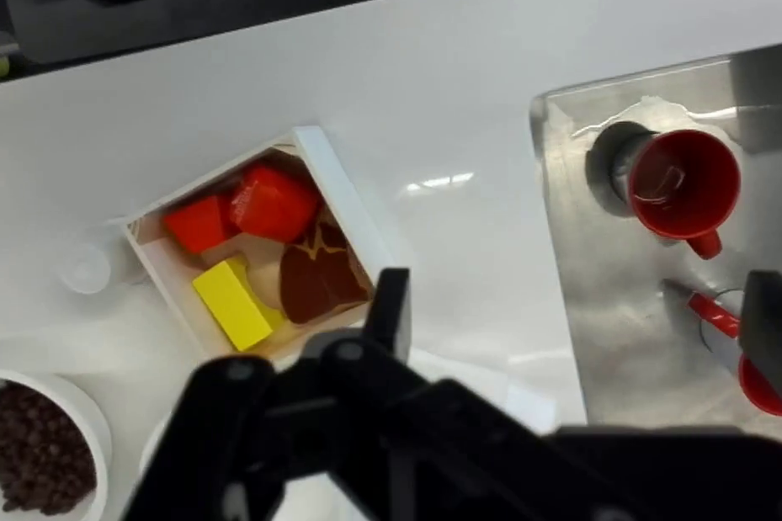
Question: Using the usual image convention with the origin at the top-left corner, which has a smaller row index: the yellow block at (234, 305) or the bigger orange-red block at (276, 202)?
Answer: the bigger orange-red block

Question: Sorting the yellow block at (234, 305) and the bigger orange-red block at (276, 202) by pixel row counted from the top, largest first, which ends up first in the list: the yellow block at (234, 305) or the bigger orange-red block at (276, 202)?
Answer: the yellow block

